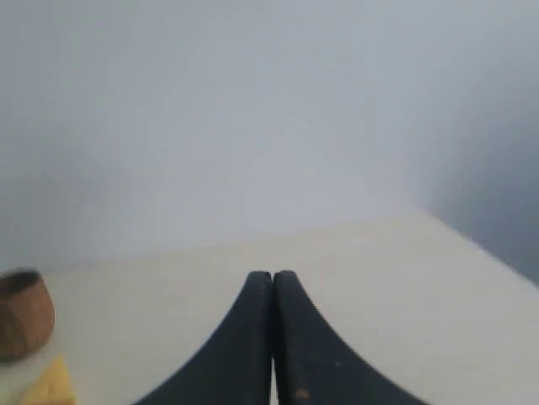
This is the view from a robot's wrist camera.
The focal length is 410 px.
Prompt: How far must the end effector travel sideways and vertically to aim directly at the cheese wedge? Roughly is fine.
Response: About 197 mm to the left and 234 mm down.

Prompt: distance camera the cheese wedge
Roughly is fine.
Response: About 382 mm.

